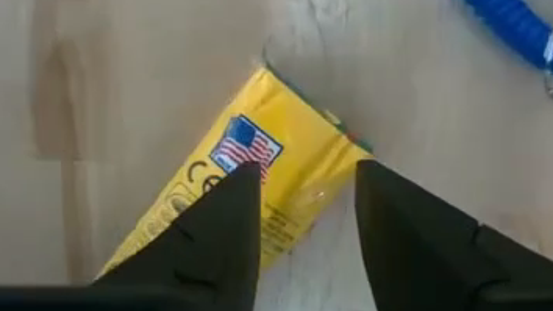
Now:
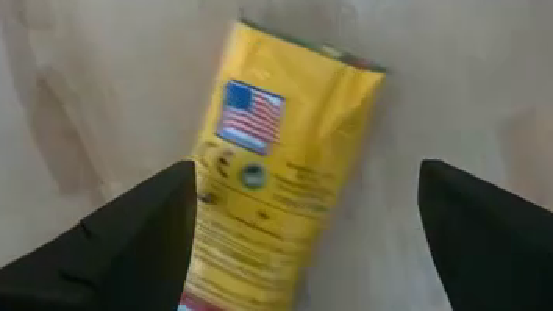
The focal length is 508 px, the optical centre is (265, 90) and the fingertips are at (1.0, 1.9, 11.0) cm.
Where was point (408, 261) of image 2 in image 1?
[324, 309]
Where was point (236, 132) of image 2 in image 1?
[229, 161]
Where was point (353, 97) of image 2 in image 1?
[337, 164]
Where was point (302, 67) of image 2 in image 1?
[304, 124]
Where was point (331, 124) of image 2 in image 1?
[312, 181]
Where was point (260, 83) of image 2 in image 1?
[265, 126]
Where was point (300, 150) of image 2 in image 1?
[279, 195]
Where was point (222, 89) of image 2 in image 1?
[229, 120]
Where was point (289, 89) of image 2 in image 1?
[288, 140]
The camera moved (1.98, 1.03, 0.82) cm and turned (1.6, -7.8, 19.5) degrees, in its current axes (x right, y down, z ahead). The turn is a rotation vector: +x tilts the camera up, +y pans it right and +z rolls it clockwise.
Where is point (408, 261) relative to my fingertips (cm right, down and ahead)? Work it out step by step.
In image 1: (324, 309)
Lens distortion: small
With the camera's turn undone = (324, 309) rotated by (-1.6, 7.8, -19.5) degrees = (472, 288)
Disparity in x = 472 - 408 = 64 px
Pixels from centre = 472 - 265 = 207 px
Depth = (focal length × move right - pixels from centre × move ahead) / disparity = (508 × 1.98 - 207 × 0.82) / 64 = (1005.84 - 169.74) / 64 = 836.1 / 64 = 13.1 cm
Right of the camera = (x - centre x) × depth / focal length = (408 - 265) × 13.1 / 508 = 3.7 cm
Down from the camera = (y - centre y) × depth / focal length = (261 - 90) × 13.1 / 508 = 4.4 cm
Offset = (right, down, depth) - fingertips = (3.7, 4.4, 13.1) - (1.0, 1.9, 11.0) = (2.7, 2.5, 2.1) cm
Between the fingers? no
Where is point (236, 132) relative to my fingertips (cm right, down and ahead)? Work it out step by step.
In image 1: (229, 161)
Lens distortion: small
With the camera's turn undone = (229, 161) rotated by (-1.6, 7.8, -19.5) degrees = (325, 172)
Disparity in x = 325 - 236 = 89 px
Pixels from centre = 325 - 265 = 60 px
Depth = (focal length × move right - pixels from centre × move ahead) / disparity = (508 × 1.98 - 60 × 0.82) / 89 = (1005.84 - 49.2) / 89 = 956.64 / 89 = 10.7 cm
Right of the camera = (x - centre x) × depth / focal length = (236 - 265) × 10.7 / 508 = -0.6 cm
Down from the camera = (y - centre y) × depth / focal length = (132 - 90) × 10.7 / 508 = 0.9 cm
Offset = (right, down, depth) - fingertips = (-0.6, 0.9, 10.7) - (1.0, 1.9, 11.0) = (-1.6, -1.0, -0.3) cm
Between the fingers? maybe
